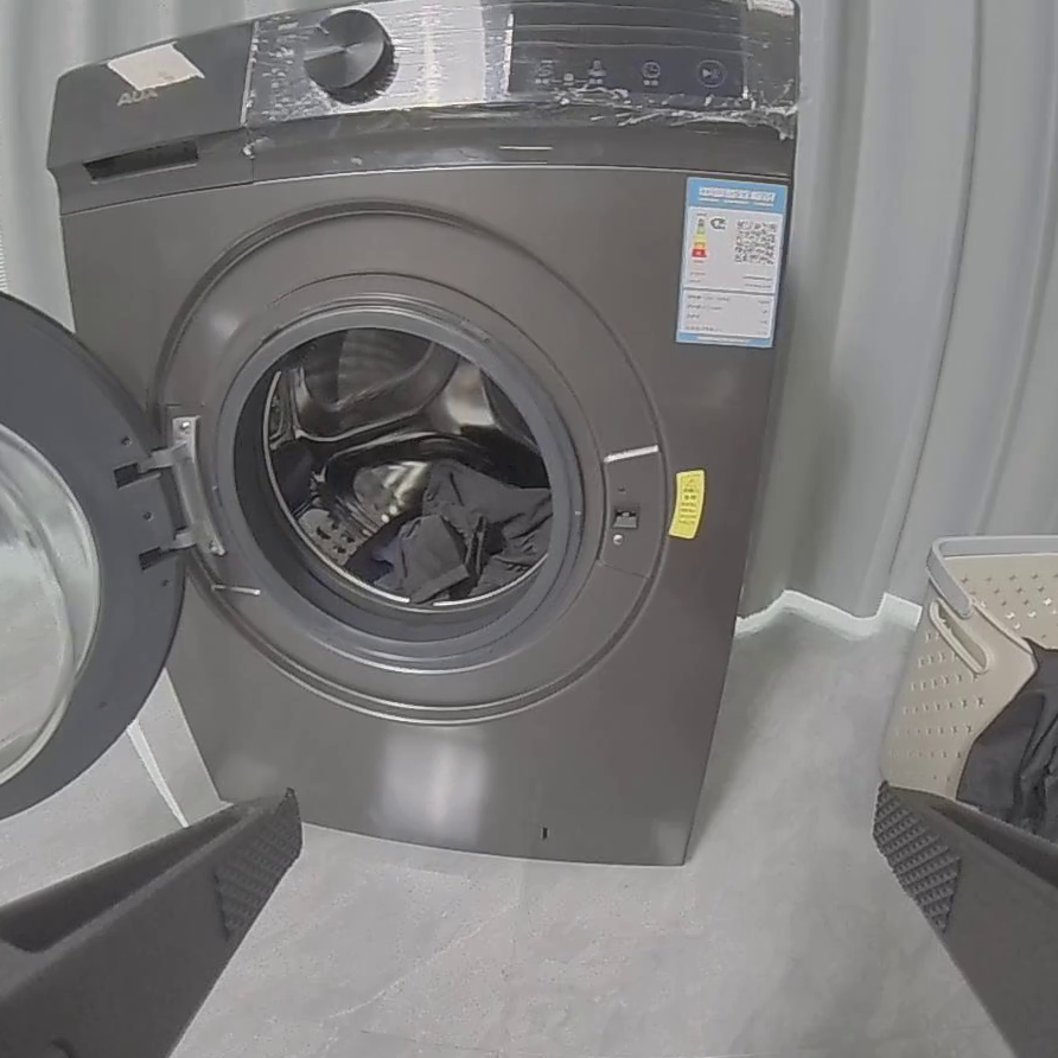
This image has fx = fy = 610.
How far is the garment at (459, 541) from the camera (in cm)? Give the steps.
Actual size ~ 14.4 cm
Edges: (443, 596), (481, 471)
Size in pixels = sqrt((481 - 443)**2 + (596 - 471)**2) = 131 px
Distance = focal length * actual size / size in pixels = 610 * 14.4 / 131 = 67.1 cm
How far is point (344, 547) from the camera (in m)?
0.788
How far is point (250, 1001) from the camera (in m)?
0.468
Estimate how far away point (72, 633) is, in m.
0.420
